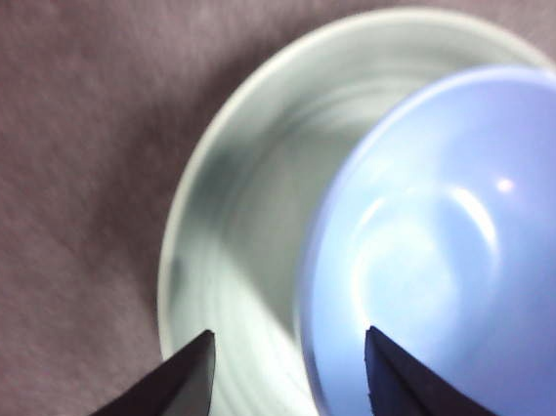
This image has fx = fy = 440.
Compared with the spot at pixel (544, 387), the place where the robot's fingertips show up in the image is higher.
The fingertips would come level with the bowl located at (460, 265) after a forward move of 0.06 meters.
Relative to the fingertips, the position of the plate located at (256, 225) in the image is higher.
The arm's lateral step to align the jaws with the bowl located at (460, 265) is 0.07 meters to the right.
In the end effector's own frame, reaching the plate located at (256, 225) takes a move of 0.01 meters to the left, 0.02 meters up and 0.05 meters forward.
